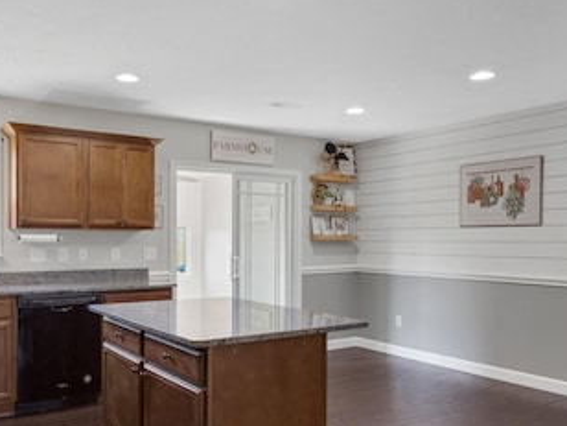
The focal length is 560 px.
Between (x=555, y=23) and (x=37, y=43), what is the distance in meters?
3.00

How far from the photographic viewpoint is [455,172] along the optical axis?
5.85 m

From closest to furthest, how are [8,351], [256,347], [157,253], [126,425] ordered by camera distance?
[256,347] < [126,425] < [8,351] < [157,253]

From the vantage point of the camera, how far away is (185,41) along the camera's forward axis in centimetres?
343

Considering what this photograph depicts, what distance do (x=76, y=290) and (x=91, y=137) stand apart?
1320 mm

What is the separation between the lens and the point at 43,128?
14.5 ft

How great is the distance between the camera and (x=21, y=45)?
11.2 feet

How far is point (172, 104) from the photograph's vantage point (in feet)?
16.1

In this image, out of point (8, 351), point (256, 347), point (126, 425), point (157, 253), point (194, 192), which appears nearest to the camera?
point (256, 347)

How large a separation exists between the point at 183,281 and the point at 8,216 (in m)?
2.70

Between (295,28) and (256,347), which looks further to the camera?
(295,28)

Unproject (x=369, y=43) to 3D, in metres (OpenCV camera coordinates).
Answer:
(0.51, -1.02, 3.53)

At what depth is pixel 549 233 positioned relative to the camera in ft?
16.7

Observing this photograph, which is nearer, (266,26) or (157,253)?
(266,26)

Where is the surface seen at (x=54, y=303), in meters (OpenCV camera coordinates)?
(-1.76, 0.69, 4.09)

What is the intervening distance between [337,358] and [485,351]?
4.90ft

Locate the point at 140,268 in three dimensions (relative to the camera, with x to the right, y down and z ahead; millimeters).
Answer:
(-1370, 531, 5189)

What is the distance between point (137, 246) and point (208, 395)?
10.5ft

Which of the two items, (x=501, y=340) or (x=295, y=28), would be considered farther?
(x=501, y=340)

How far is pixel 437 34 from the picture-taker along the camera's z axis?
3397 mm

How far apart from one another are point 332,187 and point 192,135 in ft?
6.32

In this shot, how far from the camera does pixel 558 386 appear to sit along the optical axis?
4.87 meters

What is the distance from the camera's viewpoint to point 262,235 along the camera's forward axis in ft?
20.7
